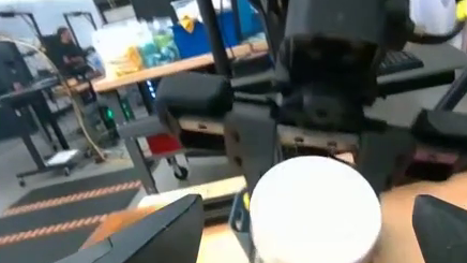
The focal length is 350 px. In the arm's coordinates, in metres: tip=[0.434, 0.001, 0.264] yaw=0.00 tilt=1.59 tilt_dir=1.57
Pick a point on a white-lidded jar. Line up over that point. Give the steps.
White-lidded jar: pixel (314, 205)
Where the gripper would land: (313, 227)
Error right in the image ≈ 0.002 m
Error up in the image ≈ 0.007 m
Image right, in the arm's axes = (cos(yaw), sin(yaw)) = (cos(0.00), sin(0.00)) = (1.000, 0.000)
Image up, in the arm's axes = (-sin(yaw), cos(yaw)) = (0.000, 1.000)
Move = error right · image right + error up · image up = 0.002 · (1.000, 0.000) + 0.007 · (0.000, 1.000) = (0.002, 0.007) m
Goal = tip + move = (0.434, 0.001) + (0.002, 0.007) = (0.436, 0.008) m
Distance to move = √(0.002² + 0.007²) = 0.007 m
Lined up already (within 0.02 m)? 0.007 < 0.02, so yes
